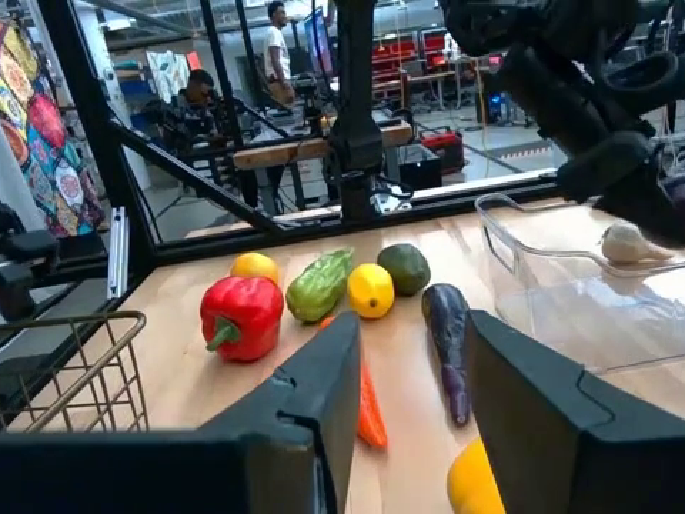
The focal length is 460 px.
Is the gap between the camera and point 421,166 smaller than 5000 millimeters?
yes

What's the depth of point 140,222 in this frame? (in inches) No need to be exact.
I'd estimate 30 inches.

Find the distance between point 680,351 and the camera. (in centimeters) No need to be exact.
Roughly 34 centimeters from the viewpoint.

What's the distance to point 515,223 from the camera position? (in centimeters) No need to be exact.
Depth: 67 centimeters.

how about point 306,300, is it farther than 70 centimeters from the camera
no

